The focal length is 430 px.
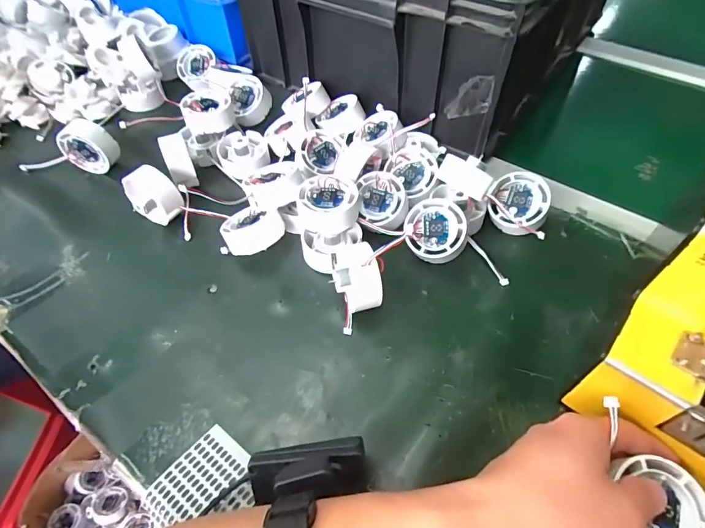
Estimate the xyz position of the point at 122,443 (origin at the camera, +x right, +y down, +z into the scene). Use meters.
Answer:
(-0.162, 0.126, 0.298)

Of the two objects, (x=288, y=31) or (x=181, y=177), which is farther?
(x=288, y=31)

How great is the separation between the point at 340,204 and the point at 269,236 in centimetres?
7.4

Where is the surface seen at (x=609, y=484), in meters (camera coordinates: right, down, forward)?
(0.125, 0.107, 0.207)

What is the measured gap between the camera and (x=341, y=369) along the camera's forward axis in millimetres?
332

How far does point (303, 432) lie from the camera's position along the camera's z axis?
0.304 m

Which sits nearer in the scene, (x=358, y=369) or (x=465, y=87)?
(x=358, y=369)

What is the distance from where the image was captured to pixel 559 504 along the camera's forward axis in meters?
0.195

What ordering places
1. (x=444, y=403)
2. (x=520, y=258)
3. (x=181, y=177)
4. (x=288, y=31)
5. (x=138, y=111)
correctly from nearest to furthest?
1. (x=444, y=403)
2. (x=520, y=258)
3. (x=181, y=177)
4. (x=288, y=31)
5. (x=138, y=111)

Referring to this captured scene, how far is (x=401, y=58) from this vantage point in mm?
431

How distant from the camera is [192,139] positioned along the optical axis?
0.482 m

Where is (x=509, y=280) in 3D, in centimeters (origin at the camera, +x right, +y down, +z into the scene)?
(13.6, 1.5, 36.9)

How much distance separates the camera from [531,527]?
192 millimetres

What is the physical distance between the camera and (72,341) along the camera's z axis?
0.353m

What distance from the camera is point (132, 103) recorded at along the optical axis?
21.71 inches

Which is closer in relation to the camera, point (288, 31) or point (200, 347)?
point (200, 347)

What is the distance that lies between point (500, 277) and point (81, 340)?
0.360 m

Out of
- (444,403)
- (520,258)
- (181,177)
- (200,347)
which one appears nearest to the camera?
(444,403)

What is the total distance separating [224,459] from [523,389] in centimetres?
22.0

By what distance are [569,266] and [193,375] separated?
334 mm

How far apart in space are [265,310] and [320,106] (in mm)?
261

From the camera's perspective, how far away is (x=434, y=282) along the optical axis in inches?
15.01

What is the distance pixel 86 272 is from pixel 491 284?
1.227 ft
